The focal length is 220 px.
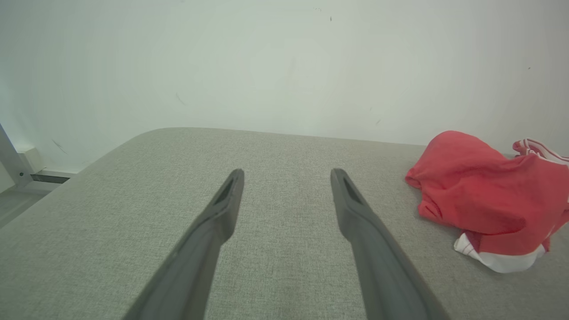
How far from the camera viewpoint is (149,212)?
249 millimetres

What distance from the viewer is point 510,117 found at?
2.035ft

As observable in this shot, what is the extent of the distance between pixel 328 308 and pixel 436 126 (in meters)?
0.669

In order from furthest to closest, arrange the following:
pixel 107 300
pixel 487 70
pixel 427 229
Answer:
1. pixel 487 70
2. pixel 427 229
3. pixel 107 300

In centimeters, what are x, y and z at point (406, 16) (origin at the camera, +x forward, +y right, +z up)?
(51.3, 29.3, 37.6)

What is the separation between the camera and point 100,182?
0.297m

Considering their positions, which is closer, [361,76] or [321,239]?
[321,239]

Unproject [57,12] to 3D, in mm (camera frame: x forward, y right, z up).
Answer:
(511, -609, 414)

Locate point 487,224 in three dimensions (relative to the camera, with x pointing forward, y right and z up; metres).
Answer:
(0.210, 0.202, -0.056)

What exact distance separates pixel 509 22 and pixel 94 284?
3.078ft

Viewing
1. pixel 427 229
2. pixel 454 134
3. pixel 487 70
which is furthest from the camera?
pixel 487 70

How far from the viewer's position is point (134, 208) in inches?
10.02

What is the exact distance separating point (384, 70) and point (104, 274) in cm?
68.3

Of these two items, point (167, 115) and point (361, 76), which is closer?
point (361, 76)

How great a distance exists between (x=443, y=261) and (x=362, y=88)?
49.7 centimetres

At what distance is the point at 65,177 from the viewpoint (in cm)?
74.1

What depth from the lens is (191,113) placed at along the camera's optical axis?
2.089 feet

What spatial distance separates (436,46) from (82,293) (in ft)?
2.620

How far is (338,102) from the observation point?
61.5 centimetres

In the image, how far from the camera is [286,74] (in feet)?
1.911

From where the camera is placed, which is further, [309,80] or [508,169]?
[309,80]

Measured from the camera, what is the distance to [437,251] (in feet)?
0.751

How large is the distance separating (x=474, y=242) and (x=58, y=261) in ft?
1.397
